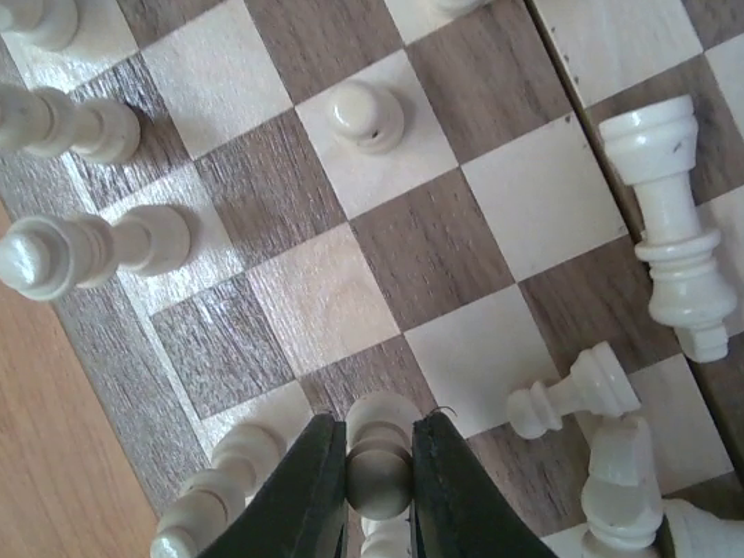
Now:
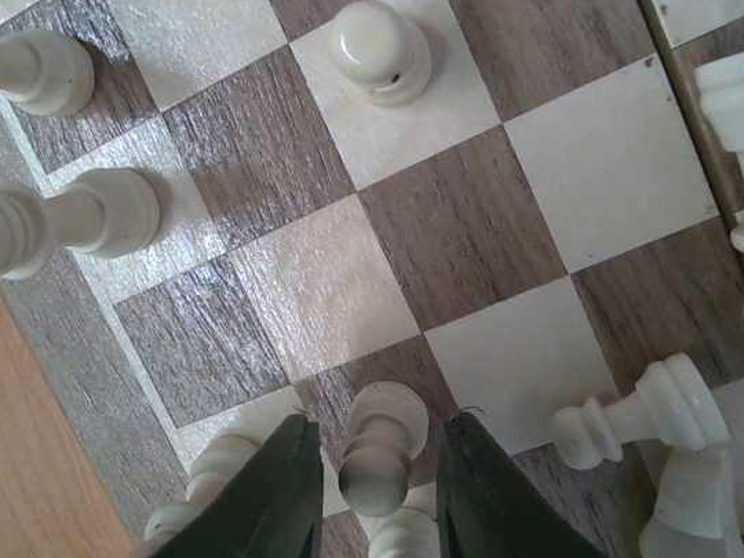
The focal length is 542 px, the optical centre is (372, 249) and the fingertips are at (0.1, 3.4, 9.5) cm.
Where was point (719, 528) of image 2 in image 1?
[637, 478]
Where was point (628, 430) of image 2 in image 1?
[565, 404]
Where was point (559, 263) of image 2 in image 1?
[508, 273]
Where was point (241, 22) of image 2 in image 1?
[257, 91]
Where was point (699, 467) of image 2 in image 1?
[621, 432]
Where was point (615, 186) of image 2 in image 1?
[548, 213]
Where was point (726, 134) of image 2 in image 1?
[624, 172]
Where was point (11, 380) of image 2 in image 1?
[50, 390]
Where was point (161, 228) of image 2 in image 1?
[191, 252]
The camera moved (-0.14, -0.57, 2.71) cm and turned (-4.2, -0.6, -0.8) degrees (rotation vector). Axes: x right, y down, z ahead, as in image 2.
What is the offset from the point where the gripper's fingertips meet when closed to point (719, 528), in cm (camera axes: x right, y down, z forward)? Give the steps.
Same point in image 1: (637, 478)
Lens distortion: small
With the camera's turn undone = (637, 478) rotated by (4.2, 0.6, 0.8) degrees = (634, 437)
Shift in y = 437 - 528 = -91 px
Pixels from centre = 437 - 249 = 188 px
Depth = (focal length * move down - pixels from centre * move ahead) / shift = (542 * (-0.57) - 188 * 2.71) / (-91) = (-308.94 - 509.48) / (-91) = -818.42 / (-91) = 9.0 cm
Right of the camera = (x - centre x) * depth / focal length = (719 - 372) * 9.0 / 542 = 5.8 cm
Down from the camera = (y - centre y) * depth / focal length = (528 - 249) * 9.0 / 542 = 4.6 cm
From the fingertips = (right, down, depth) - fingertips = (5.8, 4.6, 9.0) - (0.1, 3.4, 9.5) = (5.7, 1.2, -0.5) cm
Between the fingers? no
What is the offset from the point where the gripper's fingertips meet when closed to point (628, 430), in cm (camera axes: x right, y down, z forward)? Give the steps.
Same point in image 1: (565, 404)
Lens distortion: small
With the camera's turn undone = (565, 404) rotated by (4.2, 0.6, 0.8) degrees = (566, 365)
Shift in y = 365 - 430 = -65 px
Pixels from centre = 365 - 249 = 116 px
Depth = (focal length * move down - pixels from centre * move ahead) / shift = (542 * (-0.57) - 116 * 2.71) / (-65) = (-308.94 - 314.36) / (-65) = -623.3 / (-65) = 9.6 cm
Right of the camera = (x - centre x) * depth / focal length = (628 - 372) * 9.6 / 542 = 4.5 cm
Down from the camera = (y - centre y) * depth / focal length = (430 - 249) * 9.6 / 542 = 3.2 cm
From the fingertips = (right, down, depth) - fingertips = (4.5, 3.2, 9.6) - (0.1, 3.4, 9.5) = (4.4, -0.2, 0.1) cm
Between the fingers? maybe
